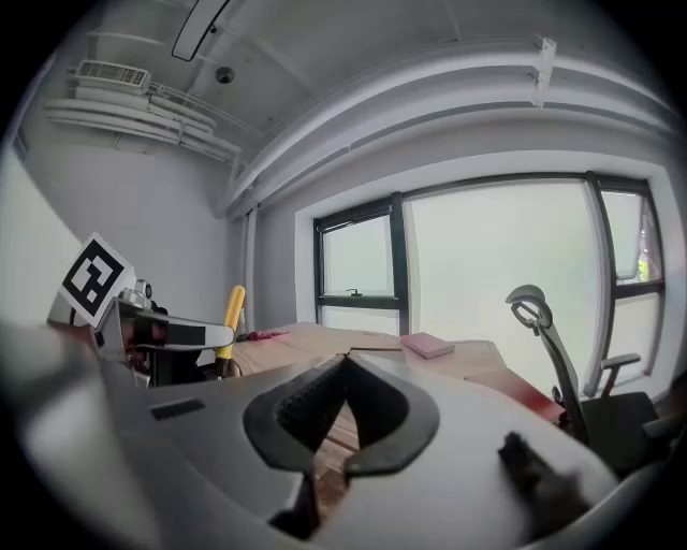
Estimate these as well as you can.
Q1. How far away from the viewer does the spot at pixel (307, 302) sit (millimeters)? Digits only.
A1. 1595

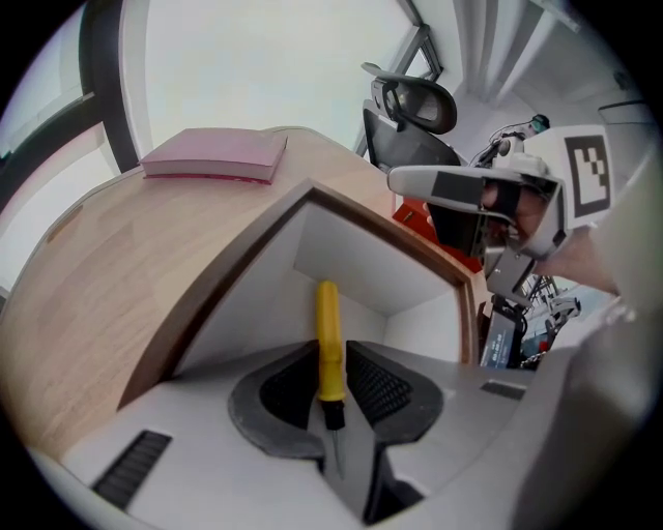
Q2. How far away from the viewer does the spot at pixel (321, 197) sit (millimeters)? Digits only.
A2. 80

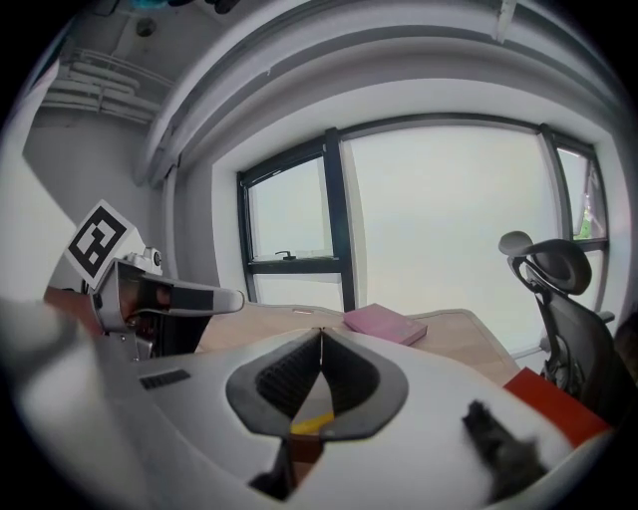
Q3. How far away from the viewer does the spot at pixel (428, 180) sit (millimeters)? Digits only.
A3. 733

